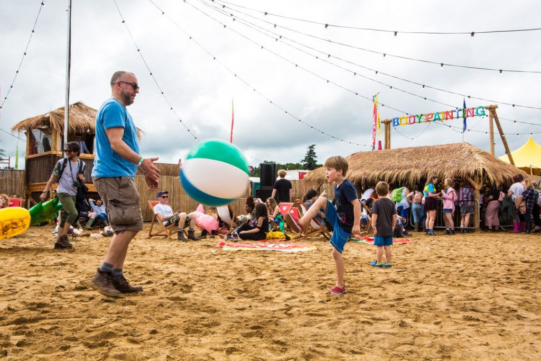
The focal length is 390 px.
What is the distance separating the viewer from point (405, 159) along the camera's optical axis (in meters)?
15.4

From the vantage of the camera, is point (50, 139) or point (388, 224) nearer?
point (388, 224)

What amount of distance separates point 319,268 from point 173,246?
340 centimetres

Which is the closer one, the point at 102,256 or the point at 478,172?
the point at 102,256

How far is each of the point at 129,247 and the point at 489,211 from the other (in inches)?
441

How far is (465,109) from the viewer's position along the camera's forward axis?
1659cm

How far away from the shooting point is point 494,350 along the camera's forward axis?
8.04ft

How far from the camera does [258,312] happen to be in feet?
10.5

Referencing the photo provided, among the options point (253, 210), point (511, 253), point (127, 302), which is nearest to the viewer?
point (127, 302)

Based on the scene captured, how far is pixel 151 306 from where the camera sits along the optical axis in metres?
3.20

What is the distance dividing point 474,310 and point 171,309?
2524 mm

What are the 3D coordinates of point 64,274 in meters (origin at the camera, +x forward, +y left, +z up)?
(4.29, 2.25, -1.02)

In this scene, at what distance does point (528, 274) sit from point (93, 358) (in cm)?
502

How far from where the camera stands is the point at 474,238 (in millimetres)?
10438

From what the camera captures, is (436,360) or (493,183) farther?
(493,183)

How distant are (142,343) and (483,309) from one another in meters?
2.76

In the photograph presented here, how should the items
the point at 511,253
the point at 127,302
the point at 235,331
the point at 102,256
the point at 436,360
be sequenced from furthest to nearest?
the point at 511,253
the point at 102,256
the point at 127,302
the point at 235,331
the point at 436,360

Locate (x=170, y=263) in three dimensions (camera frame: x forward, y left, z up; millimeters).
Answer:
(5355, 1367, -1132)

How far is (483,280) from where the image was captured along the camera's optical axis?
4480 mm

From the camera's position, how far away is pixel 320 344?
2.51m

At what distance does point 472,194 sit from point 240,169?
452 inches

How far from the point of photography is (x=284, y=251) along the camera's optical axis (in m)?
7.00

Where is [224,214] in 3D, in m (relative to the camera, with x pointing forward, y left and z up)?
(9.79, 1.14, -0.86)
